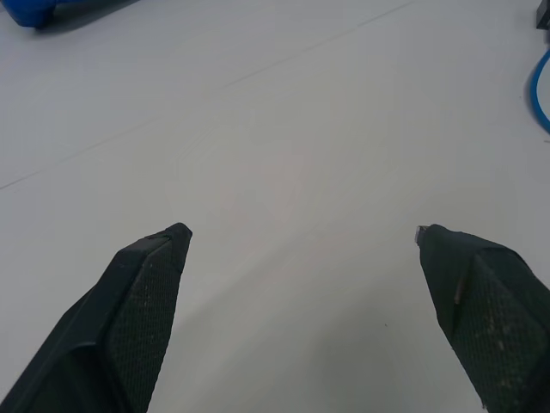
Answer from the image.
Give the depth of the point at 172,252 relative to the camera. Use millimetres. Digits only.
87
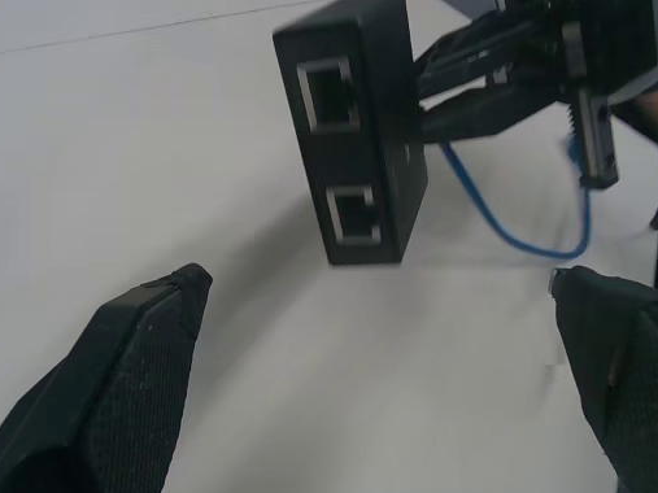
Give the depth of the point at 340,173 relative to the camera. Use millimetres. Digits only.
134
